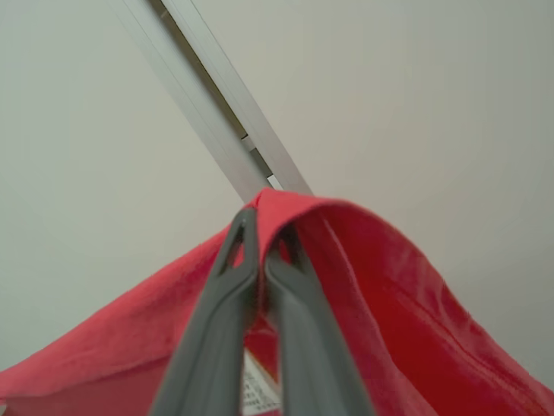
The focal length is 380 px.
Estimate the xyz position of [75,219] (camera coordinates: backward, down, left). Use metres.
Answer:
(-0.567, 0.019, 0.315)

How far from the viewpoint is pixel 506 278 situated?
16.16 inches

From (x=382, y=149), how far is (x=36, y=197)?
1.719ft

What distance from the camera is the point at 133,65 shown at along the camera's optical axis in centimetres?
42.8

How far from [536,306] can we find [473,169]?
164 mm

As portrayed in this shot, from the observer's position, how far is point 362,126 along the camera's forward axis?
0.393 m

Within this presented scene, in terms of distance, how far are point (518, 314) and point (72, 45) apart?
60.5cm

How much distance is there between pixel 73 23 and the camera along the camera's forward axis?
1.397 ft

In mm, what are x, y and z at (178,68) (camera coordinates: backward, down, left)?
(-406, -157, 109)

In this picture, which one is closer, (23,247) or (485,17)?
(485,17)

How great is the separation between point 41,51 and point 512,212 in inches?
22.89

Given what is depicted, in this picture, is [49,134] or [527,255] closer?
[527,255]

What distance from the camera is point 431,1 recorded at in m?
0.324

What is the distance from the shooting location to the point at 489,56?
0.336m

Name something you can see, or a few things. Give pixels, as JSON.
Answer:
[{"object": "white label", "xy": [261, 388]}]

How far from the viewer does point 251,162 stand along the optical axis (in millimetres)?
445

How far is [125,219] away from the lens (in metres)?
0.539

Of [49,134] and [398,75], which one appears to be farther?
[49,134]
